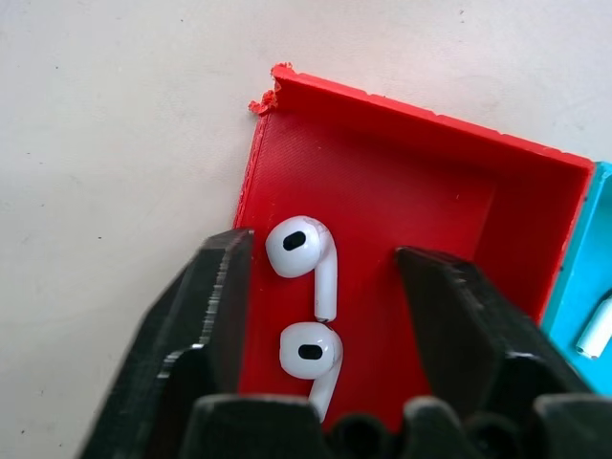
Which is farther away in this picture, the surface at [428, 269] or the surface at [407, 68]? the surface at [407, 68]
Which is farther away in this picture, the red tray seen at [402, 163] or the surface at [472, 295]? the red tray seen at [402, 163]
Estimate the distance between the camera and the surface at [385, 175]. about 10.7 centimetres
How far off is the surface at [481, 117] from whoever took this picture? about 11.3 centimetres
From where this photo was taken, how far away is the surface at [337, 167]? about 10.7 centimetres
Estimate depth: the surface at [18, 129]. about 11.3 centimetres
Estimate the distance that separates the red tray seen at [402, 163] and the surface at [18, 129]. about 11.4 centimetres
